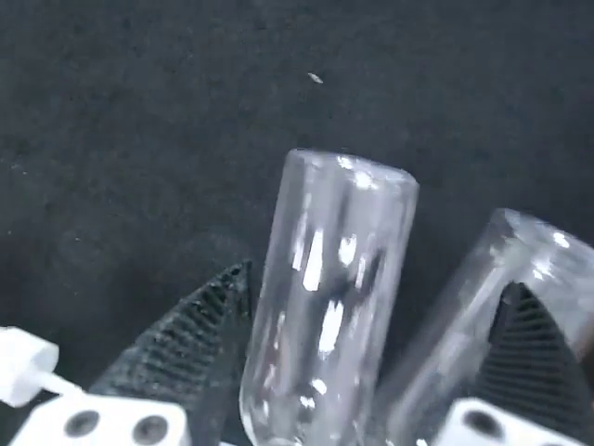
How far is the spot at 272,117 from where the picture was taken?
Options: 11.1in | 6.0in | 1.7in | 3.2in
6.0in

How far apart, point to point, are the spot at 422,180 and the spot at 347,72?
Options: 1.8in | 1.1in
1.8in

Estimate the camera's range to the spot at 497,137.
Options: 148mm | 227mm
148mm

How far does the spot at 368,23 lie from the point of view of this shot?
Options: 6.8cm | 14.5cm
14.5cm

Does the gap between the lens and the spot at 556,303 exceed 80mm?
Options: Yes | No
Yes

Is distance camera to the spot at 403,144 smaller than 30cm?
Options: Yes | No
Yes

